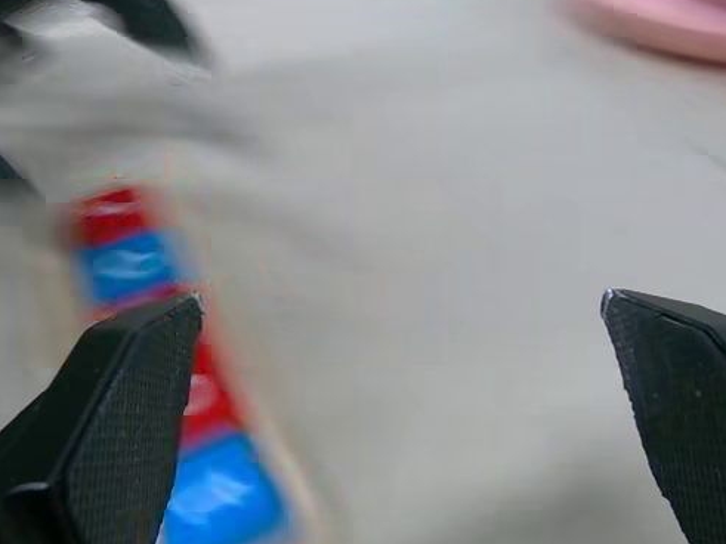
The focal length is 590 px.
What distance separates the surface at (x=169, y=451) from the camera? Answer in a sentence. I'd say 8.4 cm.
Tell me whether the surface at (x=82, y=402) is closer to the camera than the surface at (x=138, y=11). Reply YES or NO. YES
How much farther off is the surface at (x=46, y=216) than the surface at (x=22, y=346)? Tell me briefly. By about 3.9 cm.
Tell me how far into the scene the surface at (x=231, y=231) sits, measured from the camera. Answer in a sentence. The camera is 22.7 cm from the surface at (x=231, y=231).
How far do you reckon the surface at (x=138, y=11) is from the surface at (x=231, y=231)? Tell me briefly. Straight line: 8.8 cm.
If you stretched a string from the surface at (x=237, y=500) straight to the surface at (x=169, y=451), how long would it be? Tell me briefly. About 8.0 cm apart.
